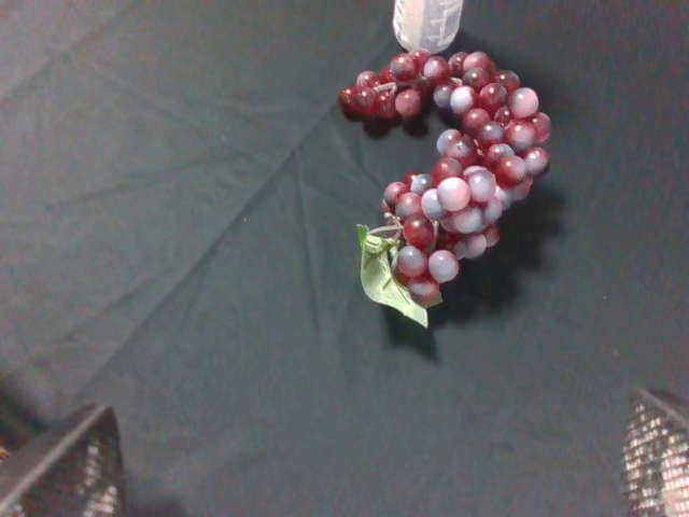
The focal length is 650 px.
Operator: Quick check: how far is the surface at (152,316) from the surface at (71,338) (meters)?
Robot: They're about 0.049 m apart.
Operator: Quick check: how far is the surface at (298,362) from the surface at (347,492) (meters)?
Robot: They're about 0.080 m apart.
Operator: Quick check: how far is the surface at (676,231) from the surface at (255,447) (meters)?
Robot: They're about 0.308 m apart.
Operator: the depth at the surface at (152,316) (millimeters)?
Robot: I'd estimate 409 mm.
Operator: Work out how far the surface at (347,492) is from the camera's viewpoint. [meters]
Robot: I'd say 0.356 m.
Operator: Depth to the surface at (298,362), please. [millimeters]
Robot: Looks like 392 mm.
